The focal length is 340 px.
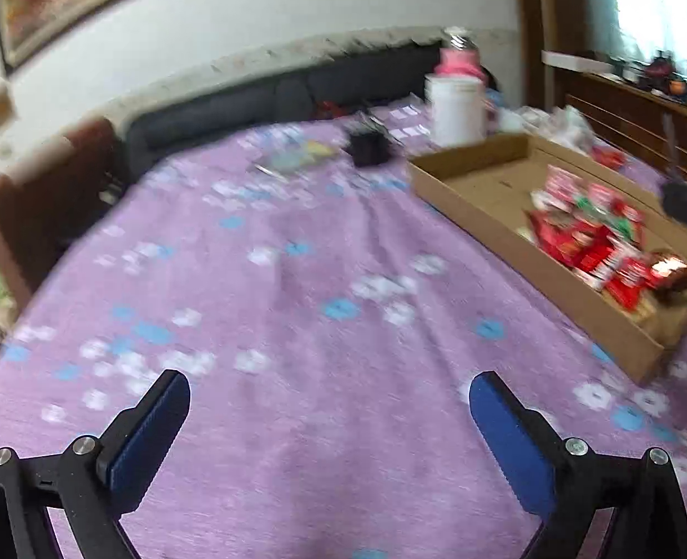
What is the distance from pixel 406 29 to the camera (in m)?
1.368

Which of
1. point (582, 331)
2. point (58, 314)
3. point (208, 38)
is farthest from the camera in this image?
point (208, 38)

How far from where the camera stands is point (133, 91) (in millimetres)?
1387

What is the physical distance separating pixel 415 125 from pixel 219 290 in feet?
1.534

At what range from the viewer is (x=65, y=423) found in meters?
0.176

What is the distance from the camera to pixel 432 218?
31.7 cm

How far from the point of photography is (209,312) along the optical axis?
0.853ft

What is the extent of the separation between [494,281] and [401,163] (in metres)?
0.260

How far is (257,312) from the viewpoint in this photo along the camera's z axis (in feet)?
0.831

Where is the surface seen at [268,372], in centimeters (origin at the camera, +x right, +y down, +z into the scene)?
(-4.7, 5.9, 20.8)

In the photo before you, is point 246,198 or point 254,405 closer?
point 254,405

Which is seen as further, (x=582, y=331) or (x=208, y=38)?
(x=208, y=38)

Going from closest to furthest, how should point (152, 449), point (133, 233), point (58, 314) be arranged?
1. point (152, 449)
2. point (58, 314)
3. point (133, 233)

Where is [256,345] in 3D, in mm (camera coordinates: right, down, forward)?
(-60, 46, 227)

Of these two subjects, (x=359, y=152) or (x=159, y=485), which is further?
(x=359, y=152)

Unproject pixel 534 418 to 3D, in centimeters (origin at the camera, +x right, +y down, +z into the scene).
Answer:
(5.1, 3.7, 7.5)

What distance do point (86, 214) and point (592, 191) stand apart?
1707 millimetres

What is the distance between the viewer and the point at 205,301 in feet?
0.891

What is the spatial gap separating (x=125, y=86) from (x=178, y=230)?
1.704 m

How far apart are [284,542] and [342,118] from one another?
129.4cm

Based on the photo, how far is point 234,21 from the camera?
127.0 cm

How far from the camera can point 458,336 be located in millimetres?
209

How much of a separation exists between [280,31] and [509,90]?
1.284m
